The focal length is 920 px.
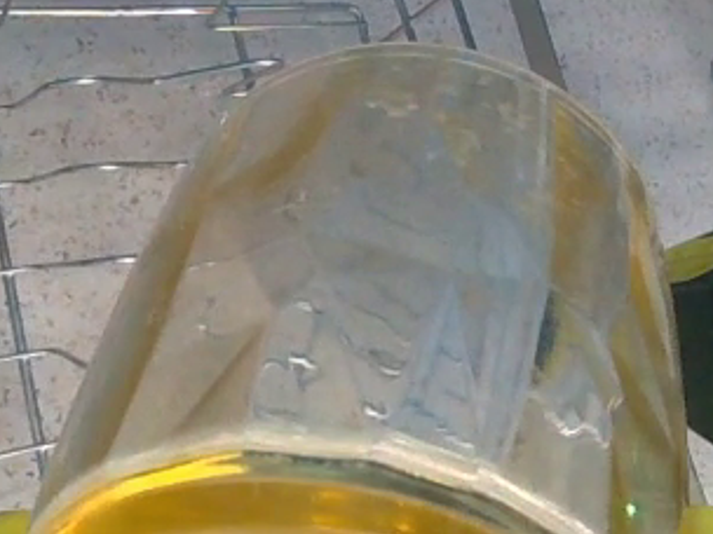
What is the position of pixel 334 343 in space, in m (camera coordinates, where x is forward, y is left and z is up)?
(0.074, 0.002, -0.006)

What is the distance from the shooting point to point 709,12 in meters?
0.573

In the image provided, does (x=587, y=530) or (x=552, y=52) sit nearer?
(x=587, y=530)

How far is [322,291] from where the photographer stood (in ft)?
0.255

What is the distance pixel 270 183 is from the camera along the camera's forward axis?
90mm

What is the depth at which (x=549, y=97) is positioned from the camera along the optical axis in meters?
0.114

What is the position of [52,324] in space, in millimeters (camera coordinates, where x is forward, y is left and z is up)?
(336, 113, -21)

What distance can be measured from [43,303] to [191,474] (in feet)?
0.952

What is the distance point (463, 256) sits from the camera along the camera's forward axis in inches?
3.32

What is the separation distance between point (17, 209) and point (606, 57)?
0.336 meters

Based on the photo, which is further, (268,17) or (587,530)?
(268,17)

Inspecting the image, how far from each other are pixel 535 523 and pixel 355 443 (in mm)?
14

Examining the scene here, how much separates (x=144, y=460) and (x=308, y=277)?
0.069 feet

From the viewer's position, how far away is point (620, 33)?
1.734ft

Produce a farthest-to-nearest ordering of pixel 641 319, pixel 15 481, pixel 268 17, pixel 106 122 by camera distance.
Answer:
pixel 268 17, pixel 106 122, pixel 15 481, pixel 641 319

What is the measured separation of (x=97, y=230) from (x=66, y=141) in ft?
0.126

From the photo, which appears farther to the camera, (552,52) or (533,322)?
(552,52)

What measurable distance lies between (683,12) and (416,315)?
546 millimetres

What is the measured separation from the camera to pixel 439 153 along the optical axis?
3.79 inches

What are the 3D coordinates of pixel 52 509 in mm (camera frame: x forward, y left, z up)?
(70, 23, -19)

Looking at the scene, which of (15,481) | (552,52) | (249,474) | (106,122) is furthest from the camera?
(552,52)

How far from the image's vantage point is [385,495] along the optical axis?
64mm

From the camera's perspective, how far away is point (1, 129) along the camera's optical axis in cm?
34.6
